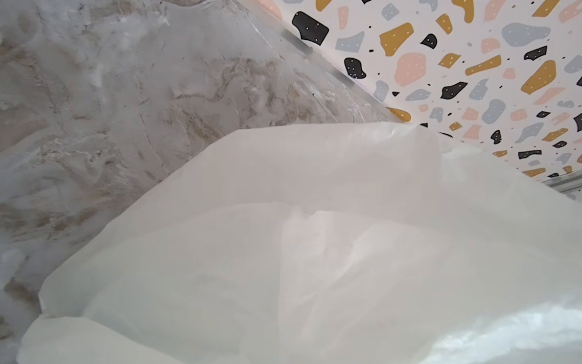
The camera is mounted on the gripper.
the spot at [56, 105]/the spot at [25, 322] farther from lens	spot at [56, 105]
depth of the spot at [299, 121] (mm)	445
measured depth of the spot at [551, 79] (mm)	552
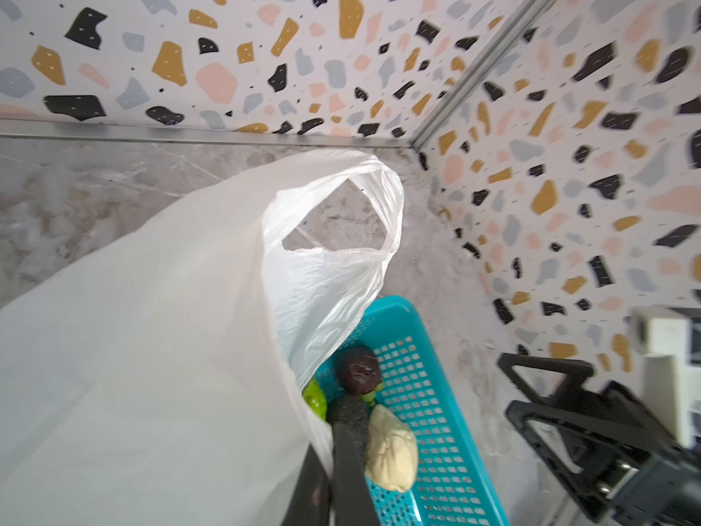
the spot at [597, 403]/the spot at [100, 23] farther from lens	spot at [100, 23]
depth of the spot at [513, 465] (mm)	489
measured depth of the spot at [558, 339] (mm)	635
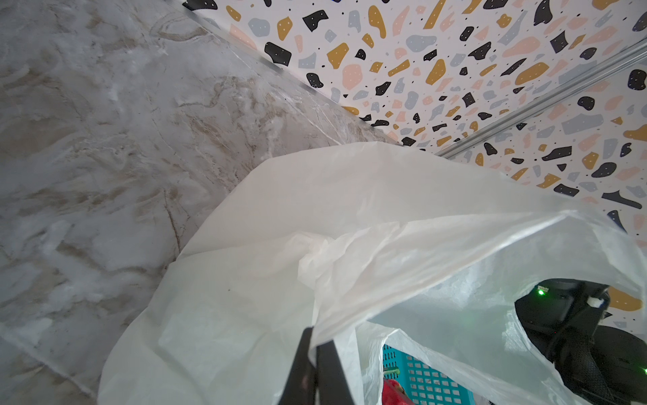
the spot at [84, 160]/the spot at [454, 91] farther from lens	spot at [454, 91]
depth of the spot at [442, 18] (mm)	446
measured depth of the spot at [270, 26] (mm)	435
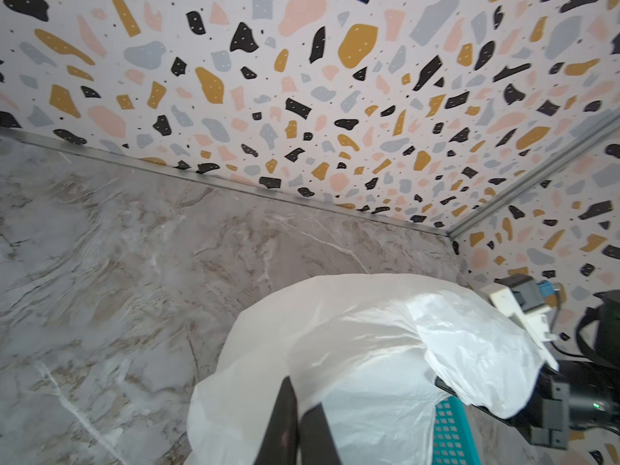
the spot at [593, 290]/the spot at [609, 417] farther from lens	spot at [593, 290]
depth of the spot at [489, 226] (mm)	845
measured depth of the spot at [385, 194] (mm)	749
